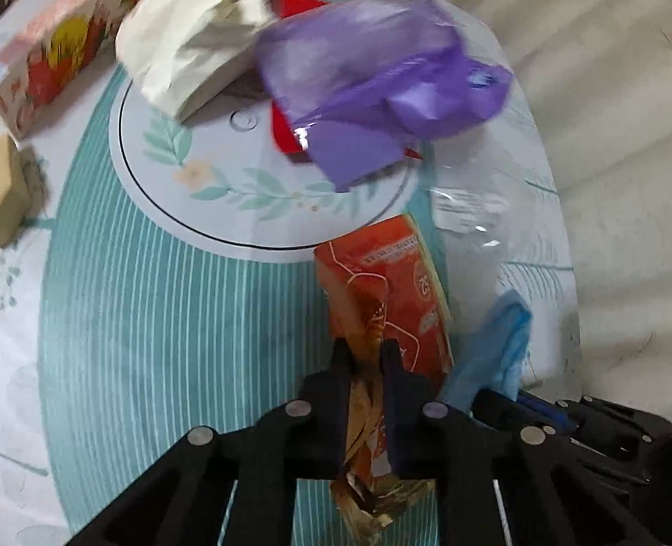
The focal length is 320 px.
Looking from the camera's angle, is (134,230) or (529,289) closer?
(134,230)

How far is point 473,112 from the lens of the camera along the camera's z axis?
127 millimetres

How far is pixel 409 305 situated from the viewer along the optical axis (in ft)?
0.453

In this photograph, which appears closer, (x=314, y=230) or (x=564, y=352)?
(x=314, y=230)

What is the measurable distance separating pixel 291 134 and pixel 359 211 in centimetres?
5.5

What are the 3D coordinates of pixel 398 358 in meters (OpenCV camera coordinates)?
(0.021, 0.029, 0.104)

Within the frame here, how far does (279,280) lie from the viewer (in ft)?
0.474

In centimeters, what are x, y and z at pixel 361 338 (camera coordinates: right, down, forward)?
(0.9, 2.4, 11.7)

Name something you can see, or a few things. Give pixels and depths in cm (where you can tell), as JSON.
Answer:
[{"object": "blue mask", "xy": [502, 338], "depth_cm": 13.9}, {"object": "red wrapper", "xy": [391, 302]}, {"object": "crumpled white paper", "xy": [187, 51], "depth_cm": 10.4}, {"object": "desk", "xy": [156, 307], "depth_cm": 12.0}, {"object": "cartoon carton", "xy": [58, 55]}, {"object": "purple bag", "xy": [376, 76], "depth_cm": 11.7}]

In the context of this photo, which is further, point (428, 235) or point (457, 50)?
point (428, 235)

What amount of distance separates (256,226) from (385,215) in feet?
0.237

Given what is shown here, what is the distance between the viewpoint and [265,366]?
0.134m

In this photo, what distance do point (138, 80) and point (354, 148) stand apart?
0.123 m

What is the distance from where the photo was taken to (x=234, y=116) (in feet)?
0.499

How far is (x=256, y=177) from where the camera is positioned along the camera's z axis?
0.150 meters

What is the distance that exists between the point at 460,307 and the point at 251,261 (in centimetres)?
12.4

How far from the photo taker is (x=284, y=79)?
126 mm

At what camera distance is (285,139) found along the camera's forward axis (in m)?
0.154
